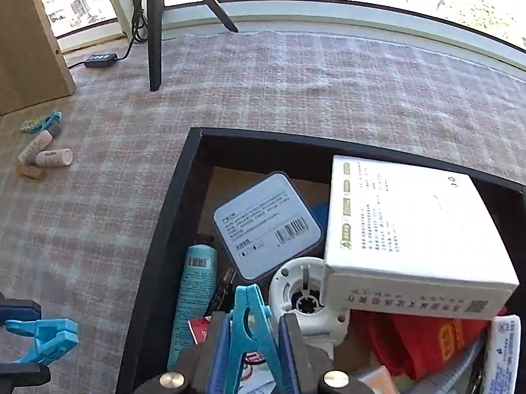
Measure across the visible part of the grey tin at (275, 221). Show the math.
Physical span ≈ 6.7 cm
Edges: (226, 251), (305, 204)
Span in pixels = √((305 − 226)² + (251 − 204)²) = 92 px
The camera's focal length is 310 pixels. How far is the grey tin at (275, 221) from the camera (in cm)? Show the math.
Depth = focal length × physical span / span in pixels = 310 × 6.7 / 92 = 22.6 cm
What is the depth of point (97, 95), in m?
0.360
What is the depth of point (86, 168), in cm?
31.2
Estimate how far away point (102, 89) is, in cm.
36.4
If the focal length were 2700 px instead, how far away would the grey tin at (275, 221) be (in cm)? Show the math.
Depth = focal length × physical span / span in pixels = 2700 × 6.7 / 92 = 196.6 cm
